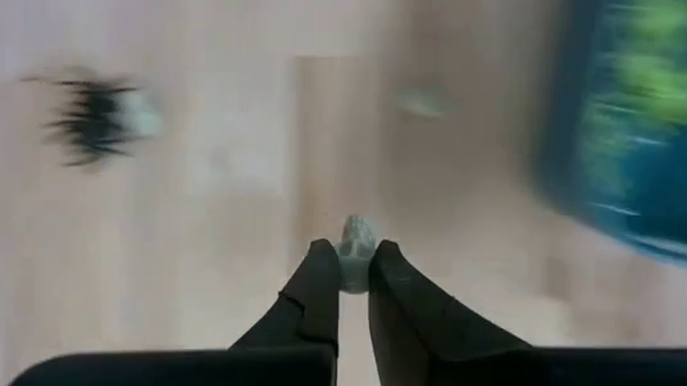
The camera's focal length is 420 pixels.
point (317,28) depth from viewpoint	0.19 m.
depth reading for the pale grey-white trinket at (356,237)	0.11 m.
point (22,263) distance to camera	0.18 m.
distance from camera to point (614,294)	0.20 m.
point (101,98) depth (from camera)	0.18 m.
distance from camera to point (77,151)	0.18 m.
point (145,42) z-depth	0.18 m.
